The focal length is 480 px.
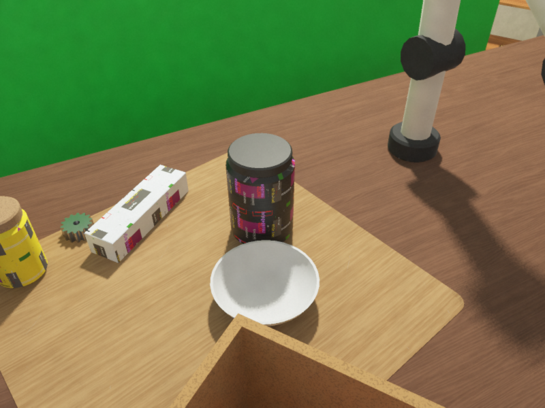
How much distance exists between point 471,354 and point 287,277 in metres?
0.227

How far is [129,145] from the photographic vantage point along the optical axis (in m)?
0.850

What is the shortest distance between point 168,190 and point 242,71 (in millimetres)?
529

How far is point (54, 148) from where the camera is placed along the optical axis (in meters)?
1.030

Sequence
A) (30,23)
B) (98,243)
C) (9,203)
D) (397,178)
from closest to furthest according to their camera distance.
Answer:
(9,203) → (98,243) → (397,178) → (30,23)

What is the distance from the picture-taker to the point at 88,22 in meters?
0.917

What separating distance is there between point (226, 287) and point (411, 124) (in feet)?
1.345

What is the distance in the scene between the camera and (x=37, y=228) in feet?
2.267

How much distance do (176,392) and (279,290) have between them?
17.0cm

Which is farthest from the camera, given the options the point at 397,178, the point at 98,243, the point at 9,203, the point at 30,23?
the point at 30,23

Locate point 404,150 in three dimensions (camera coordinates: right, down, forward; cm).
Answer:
(21.7, -8.8, 79.5)

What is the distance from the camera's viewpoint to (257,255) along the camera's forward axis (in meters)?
0.622

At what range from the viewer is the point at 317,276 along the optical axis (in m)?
0.575

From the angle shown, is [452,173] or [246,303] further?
[452,173]

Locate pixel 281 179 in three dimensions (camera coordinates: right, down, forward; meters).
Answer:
(0.010, -0.030, 0.585)

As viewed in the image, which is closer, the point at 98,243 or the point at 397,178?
the point at 98,243

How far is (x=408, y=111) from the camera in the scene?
0.776 meters

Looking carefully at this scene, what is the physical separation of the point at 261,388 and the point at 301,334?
0.505ft

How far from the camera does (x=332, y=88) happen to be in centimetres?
129.0

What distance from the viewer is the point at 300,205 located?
725 millimetres

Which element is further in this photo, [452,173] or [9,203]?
[452,173]

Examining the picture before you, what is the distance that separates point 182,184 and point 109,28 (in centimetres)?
41.7

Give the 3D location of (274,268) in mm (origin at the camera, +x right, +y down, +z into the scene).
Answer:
(2, 82, 619)
